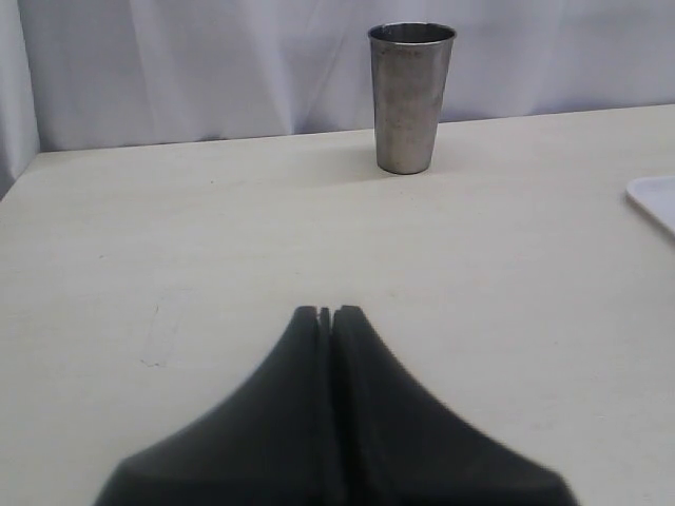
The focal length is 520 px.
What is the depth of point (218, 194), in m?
0.550
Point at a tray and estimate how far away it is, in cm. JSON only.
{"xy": [656, 199], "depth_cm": 51.2}
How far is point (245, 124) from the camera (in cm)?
66.2
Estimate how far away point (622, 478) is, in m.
0.278
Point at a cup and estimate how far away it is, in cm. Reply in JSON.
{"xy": [410, 97], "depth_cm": 51.5}
